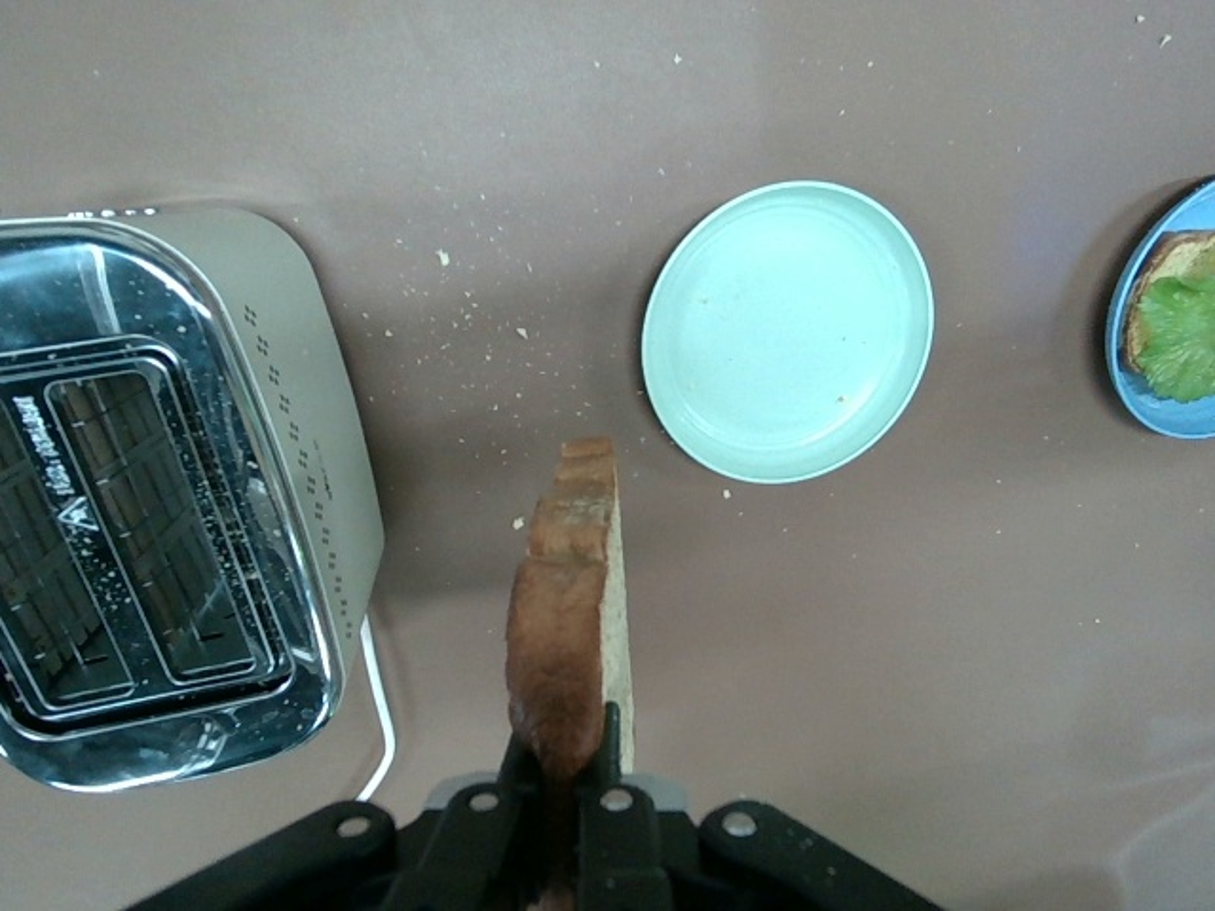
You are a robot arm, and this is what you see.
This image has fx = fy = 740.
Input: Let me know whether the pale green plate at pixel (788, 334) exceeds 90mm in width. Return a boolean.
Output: True
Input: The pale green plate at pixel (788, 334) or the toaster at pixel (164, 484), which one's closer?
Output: The toaster
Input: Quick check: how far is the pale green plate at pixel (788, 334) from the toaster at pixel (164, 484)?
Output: 37cm
